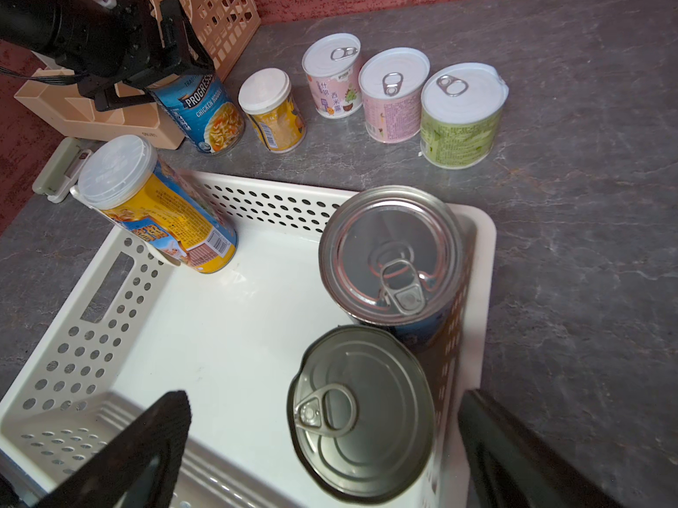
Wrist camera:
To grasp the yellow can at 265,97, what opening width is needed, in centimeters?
~5.7 cm
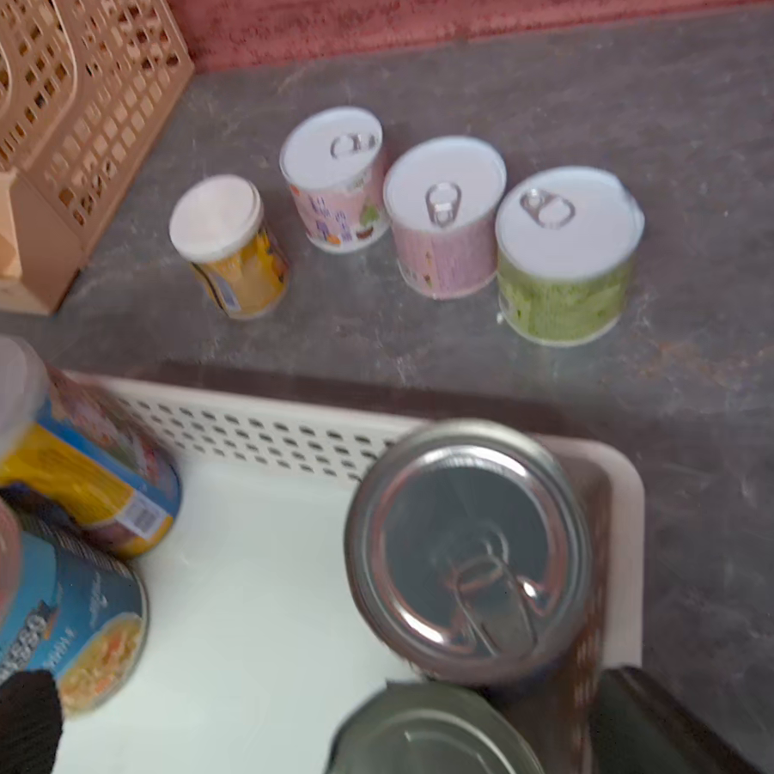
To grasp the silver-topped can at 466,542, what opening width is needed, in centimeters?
~8.4 cm
